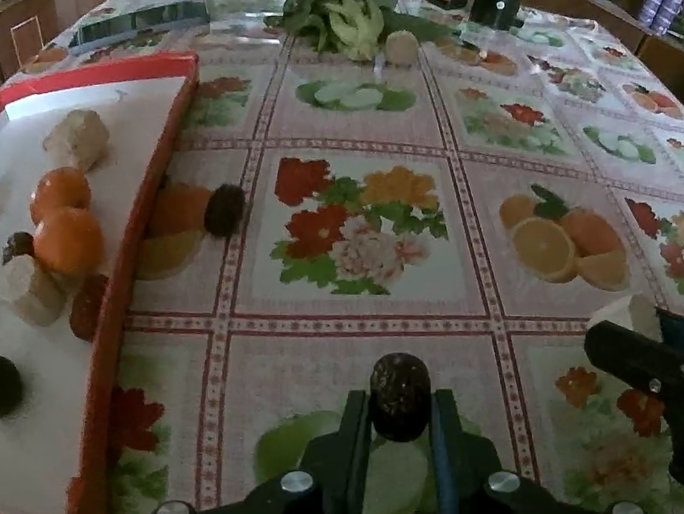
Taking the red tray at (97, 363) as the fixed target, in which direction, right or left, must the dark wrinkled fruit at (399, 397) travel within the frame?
left
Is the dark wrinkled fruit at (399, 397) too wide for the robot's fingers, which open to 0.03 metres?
no
